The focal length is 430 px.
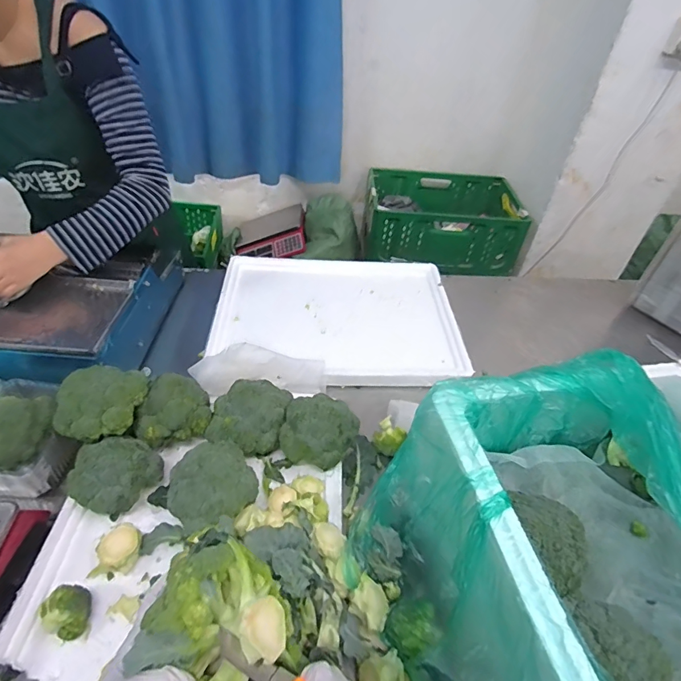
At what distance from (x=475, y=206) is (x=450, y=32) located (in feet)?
2.164

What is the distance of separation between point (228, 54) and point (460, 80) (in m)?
0.833

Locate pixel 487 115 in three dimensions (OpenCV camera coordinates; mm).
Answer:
(550, -843, 1628)

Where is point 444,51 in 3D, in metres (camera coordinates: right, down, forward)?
(0.375, -1.037, 1.557)

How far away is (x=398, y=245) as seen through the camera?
1629 millimetres

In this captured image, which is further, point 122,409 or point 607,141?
point 607,141

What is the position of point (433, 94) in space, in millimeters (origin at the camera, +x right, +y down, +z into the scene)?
(352, -931, 1639)

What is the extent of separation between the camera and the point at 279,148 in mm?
1658

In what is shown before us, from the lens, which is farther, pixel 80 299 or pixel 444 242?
pixel 444 242

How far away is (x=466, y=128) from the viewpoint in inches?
65.89

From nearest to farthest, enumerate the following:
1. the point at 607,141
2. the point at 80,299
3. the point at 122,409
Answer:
the point at 122,409 < the point at 80,299 < the point at 607,141

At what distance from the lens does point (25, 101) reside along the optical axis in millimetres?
796

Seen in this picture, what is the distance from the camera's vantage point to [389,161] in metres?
1.786

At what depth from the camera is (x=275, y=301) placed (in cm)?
103.7

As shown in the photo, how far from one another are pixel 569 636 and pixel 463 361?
0.589 meters

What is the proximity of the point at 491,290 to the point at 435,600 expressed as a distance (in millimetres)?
848

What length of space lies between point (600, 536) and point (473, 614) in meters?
0.234

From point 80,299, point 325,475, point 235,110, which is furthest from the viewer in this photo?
point 235,110

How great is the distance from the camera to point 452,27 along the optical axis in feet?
4.946

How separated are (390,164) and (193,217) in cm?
84.2

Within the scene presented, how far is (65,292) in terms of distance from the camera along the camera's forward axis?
0.789 metres

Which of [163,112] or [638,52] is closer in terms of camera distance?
[638,52]

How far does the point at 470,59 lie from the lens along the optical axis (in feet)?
5.106
